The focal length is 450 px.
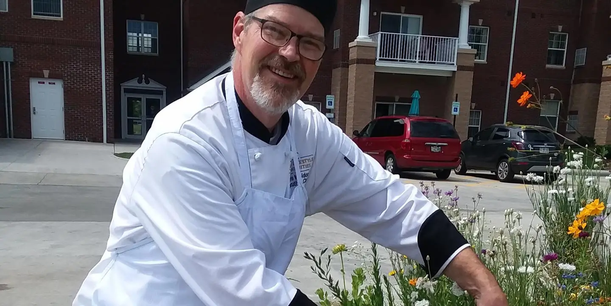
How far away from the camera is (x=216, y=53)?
18266 mm

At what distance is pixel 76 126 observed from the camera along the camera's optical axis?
15211mm

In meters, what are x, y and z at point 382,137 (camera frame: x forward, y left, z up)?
(12.41, -2.12, 0.43)

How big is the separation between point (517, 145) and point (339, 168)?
11.0 meters

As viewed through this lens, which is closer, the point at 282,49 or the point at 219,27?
the point at 282,49

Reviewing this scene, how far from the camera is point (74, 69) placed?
49.2 feet

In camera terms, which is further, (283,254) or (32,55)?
(32,55)

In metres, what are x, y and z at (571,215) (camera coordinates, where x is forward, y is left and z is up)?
(3.37, -2.00, -0.47)

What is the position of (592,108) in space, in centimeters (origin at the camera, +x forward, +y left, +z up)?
(1941, -1246, 192)

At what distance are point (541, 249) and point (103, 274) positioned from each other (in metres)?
2.82

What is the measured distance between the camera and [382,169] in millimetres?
1828

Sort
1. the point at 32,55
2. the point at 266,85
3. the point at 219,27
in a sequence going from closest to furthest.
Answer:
the point at 266,85
the point at 32,55
the point at 219,27

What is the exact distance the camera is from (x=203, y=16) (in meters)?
17.8

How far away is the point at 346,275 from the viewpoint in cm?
416

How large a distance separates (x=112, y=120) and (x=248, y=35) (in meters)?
15.4

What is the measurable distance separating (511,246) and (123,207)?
105 inches

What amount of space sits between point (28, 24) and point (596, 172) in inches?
652

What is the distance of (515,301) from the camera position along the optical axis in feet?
7.19

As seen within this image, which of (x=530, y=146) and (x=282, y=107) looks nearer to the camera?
(x=282, y=107)

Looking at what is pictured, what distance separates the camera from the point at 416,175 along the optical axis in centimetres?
1240

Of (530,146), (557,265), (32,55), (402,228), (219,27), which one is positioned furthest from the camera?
(219,27)

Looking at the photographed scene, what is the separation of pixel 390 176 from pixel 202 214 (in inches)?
35.9

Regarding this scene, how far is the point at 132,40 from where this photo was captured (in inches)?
754
